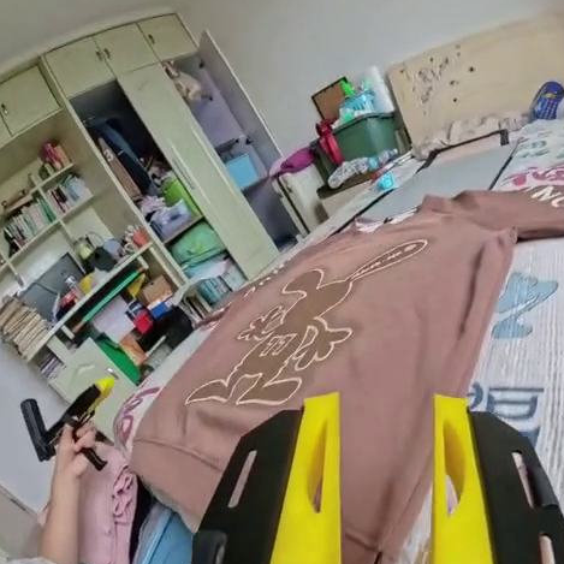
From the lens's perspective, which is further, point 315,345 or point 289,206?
point 289,206

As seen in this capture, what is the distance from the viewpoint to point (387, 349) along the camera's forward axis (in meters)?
0.420

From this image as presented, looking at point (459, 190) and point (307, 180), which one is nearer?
point (459, 190)

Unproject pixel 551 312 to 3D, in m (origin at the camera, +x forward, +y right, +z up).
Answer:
(0.314, 0.309, -0.012)

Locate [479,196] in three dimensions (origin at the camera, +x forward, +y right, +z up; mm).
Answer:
(741, 451, 238)

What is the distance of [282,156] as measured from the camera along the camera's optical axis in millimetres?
3670

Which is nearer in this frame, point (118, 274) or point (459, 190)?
point (459, 190)

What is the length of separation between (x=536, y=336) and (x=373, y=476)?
240 millimetres

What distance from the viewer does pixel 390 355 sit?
16.04 inches

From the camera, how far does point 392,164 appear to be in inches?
90.56

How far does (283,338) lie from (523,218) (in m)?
0.519

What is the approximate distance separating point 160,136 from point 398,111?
7.199 ft

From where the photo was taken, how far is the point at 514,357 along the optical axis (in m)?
0.291

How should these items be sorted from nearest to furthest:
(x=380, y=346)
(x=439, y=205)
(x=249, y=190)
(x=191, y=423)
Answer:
(x=380, y=346), (x=191, y=423), (x=439, y=205), (x=249, y=190)

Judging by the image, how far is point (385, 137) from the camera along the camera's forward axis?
8.801ft

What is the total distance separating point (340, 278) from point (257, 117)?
333.7 cm

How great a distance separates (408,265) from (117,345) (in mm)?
3171

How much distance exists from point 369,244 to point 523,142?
1.145m

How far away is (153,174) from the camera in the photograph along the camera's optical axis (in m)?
3.603

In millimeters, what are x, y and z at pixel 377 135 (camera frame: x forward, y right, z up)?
(2639, 670, 1211)

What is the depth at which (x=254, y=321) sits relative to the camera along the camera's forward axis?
2.808 feet

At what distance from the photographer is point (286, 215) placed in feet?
13.757

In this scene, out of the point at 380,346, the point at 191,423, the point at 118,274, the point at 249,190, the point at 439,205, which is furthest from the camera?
the point at 249,190
